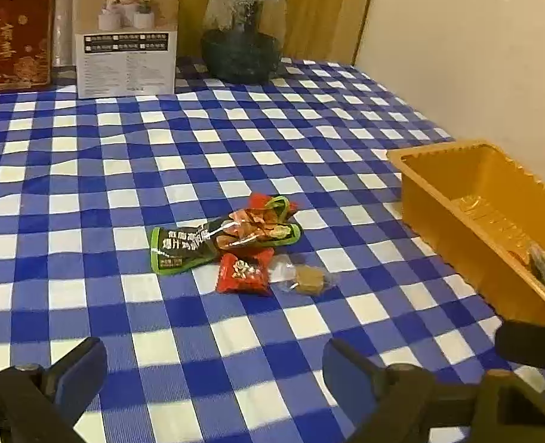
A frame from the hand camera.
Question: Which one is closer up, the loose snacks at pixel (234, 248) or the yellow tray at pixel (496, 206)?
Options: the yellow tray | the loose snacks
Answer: the loose snacks

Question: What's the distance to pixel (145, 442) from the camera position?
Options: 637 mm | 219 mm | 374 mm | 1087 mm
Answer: 219 mm

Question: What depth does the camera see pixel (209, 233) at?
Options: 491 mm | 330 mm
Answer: 330 mm

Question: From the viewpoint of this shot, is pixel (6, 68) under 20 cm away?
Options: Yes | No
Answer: No

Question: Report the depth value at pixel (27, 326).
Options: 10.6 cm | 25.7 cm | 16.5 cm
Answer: 25.7 cm

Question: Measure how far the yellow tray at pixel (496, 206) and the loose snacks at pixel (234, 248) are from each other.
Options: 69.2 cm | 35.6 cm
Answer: 35.6 cm

